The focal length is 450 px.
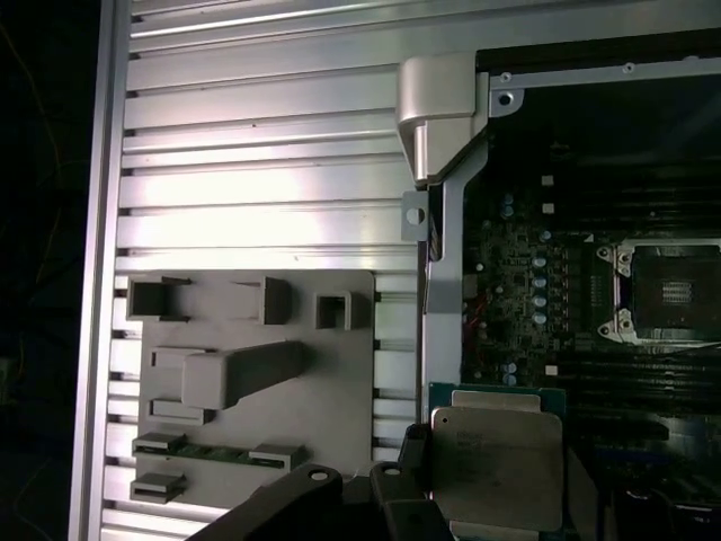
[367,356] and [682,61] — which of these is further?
[367,356]

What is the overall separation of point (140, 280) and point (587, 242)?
0.353 m

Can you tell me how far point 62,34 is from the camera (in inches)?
56.32

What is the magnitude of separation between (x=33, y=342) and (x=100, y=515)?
1.204 meters

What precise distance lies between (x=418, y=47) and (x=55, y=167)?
1.436m

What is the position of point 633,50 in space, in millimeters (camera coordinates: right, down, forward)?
(115, -96, 185)

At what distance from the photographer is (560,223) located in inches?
12.68

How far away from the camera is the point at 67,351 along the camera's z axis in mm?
1316

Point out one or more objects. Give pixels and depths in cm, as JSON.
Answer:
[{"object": "cpu", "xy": [496, 462], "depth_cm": 14.9}]

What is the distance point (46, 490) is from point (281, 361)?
4.616ft

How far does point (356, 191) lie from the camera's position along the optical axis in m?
0.378

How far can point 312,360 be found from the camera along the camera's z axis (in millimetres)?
372

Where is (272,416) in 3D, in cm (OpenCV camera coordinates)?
(-7.3, 11.6, 37.5)

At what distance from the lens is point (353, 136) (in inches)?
15.09

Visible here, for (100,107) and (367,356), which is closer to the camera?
(367,356)

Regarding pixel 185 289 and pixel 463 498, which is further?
pixel 185 289

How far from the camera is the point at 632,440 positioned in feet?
0.989

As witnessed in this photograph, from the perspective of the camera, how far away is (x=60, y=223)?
53.84 inches
